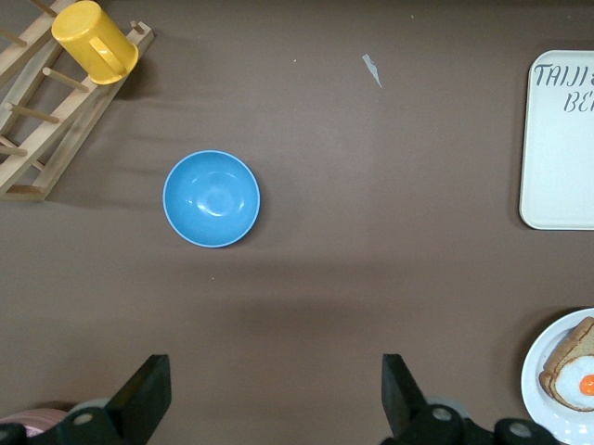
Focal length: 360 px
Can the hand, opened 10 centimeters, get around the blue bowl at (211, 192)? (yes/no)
no

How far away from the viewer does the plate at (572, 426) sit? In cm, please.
56.3 centimeters

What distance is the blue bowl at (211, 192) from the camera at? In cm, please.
53.5 centimeters

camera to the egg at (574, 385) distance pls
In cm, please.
54.5 centimeters

